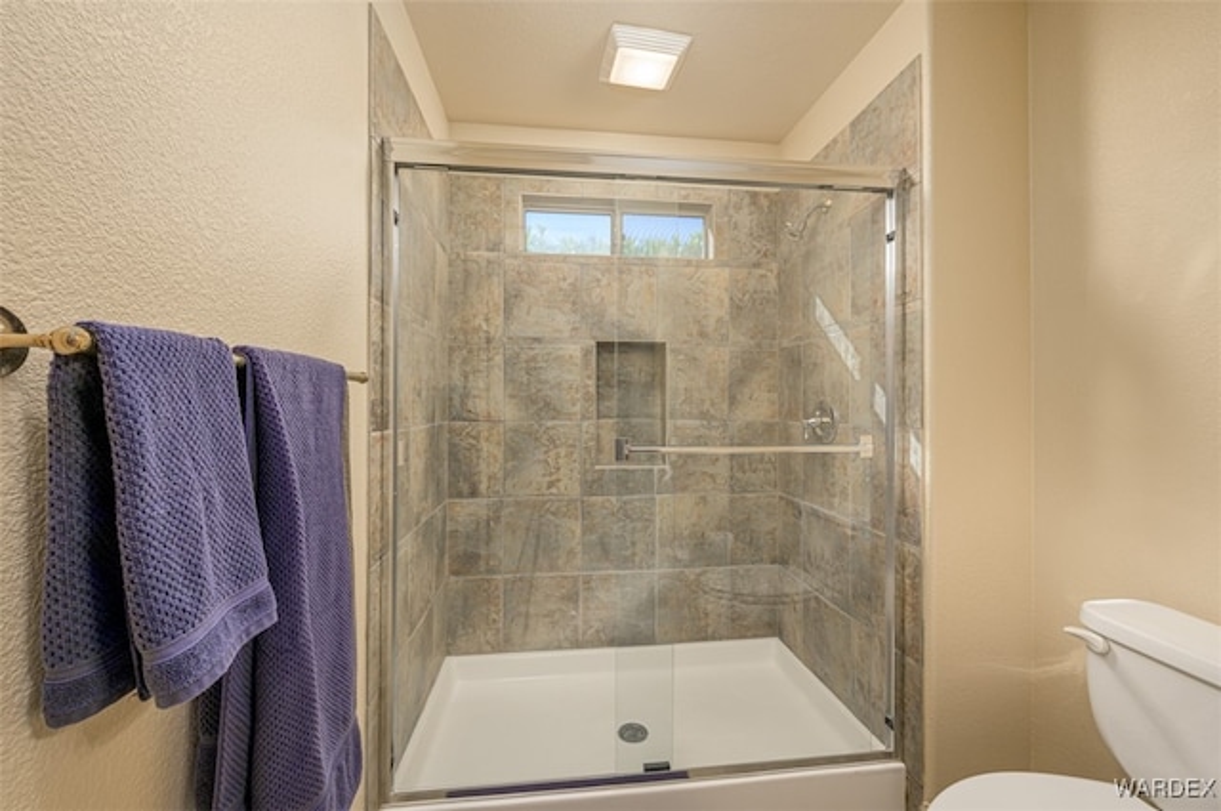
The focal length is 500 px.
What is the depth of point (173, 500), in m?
0.45
